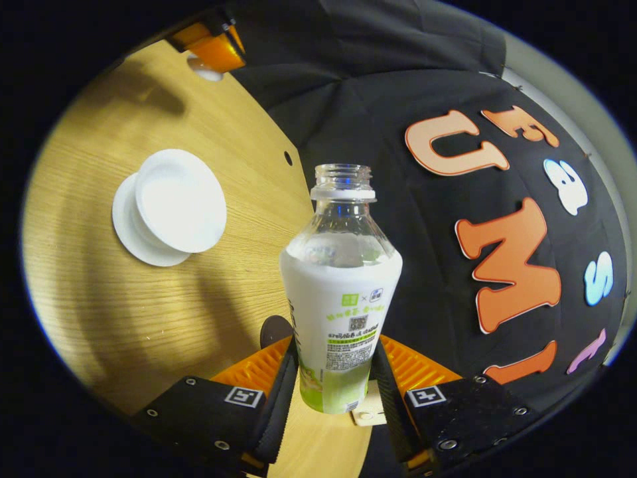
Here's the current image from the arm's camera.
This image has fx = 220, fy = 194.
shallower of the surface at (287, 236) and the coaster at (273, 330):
the coaster at (273, 330)
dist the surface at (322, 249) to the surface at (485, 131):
835 mm
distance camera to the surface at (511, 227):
403 mm
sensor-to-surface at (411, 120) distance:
595 mm
